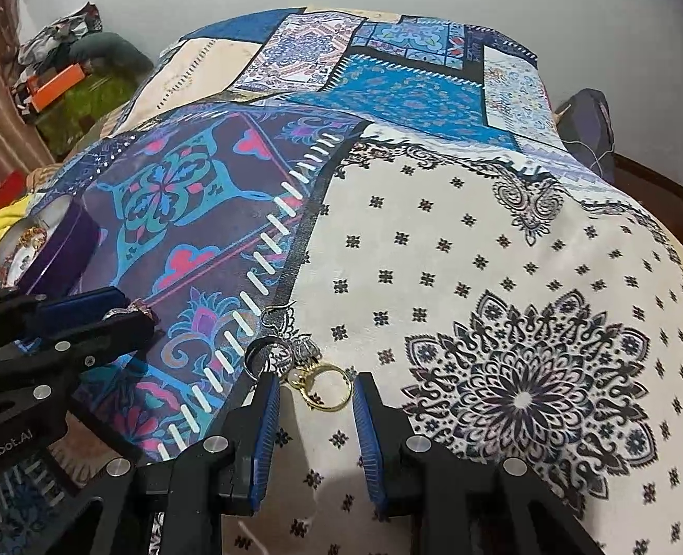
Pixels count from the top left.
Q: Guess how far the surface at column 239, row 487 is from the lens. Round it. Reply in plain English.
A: Looking through the camera, the surface at column 239, row 487 is about 6 cm away.
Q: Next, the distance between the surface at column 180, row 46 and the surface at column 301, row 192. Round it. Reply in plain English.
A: Measured point to point, the surface at column 180, row 46 and the surface at column 301, row 192 are 61 cm apart.
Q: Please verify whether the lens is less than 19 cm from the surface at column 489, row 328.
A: yep
